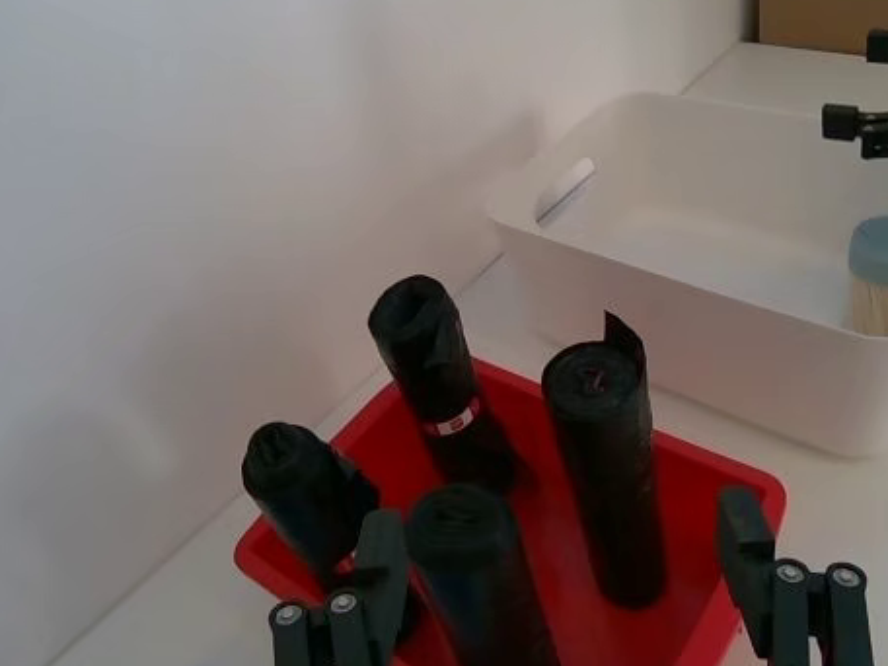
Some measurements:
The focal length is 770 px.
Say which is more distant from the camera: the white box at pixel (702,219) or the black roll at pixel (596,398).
white box
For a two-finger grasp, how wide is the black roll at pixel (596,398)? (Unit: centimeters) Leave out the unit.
3.8
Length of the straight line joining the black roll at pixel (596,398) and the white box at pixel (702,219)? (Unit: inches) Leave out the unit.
14.3
